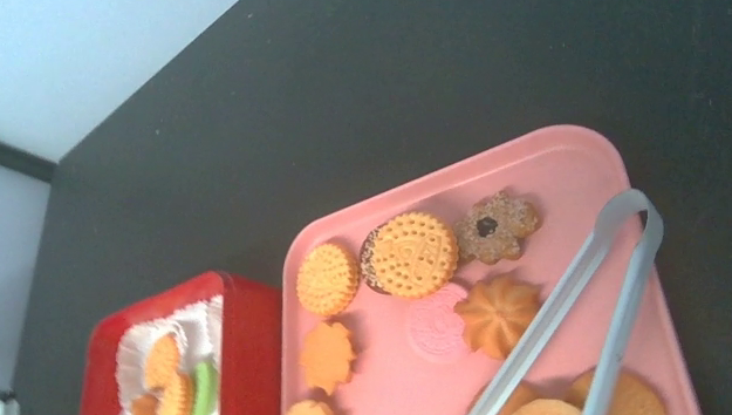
Answer this for the image: point (280, 110) closer to the camera than point (697, 140)?
no

Let me check the distance from point (280, 110) to point (676, 212). Answer in m.
0.312

dist point (349, 39) to point (585, 300) (m)?
0.278

